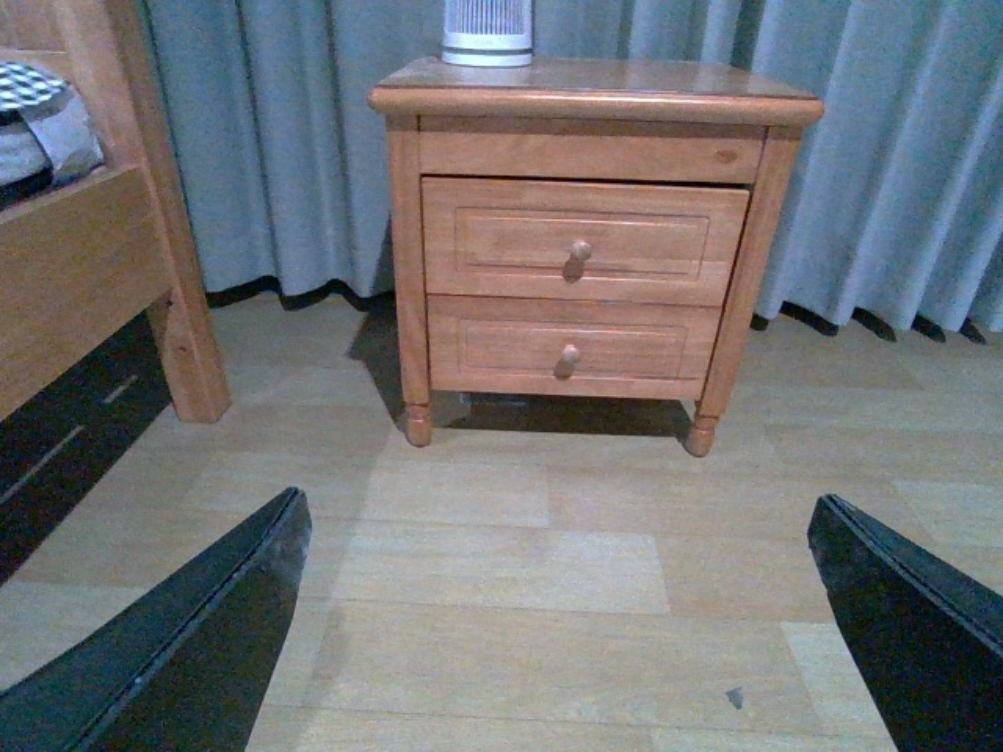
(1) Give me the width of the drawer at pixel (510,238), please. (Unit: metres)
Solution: 0.133 m.
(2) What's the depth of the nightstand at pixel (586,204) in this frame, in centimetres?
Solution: 69.7 cm.
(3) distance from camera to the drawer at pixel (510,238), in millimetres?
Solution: 721 mm.
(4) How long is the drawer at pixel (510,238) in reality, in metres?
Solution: 0.358 m.
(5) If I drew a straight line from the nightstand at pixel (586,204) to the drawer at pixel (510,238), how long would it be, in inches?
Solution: 3.7 in.
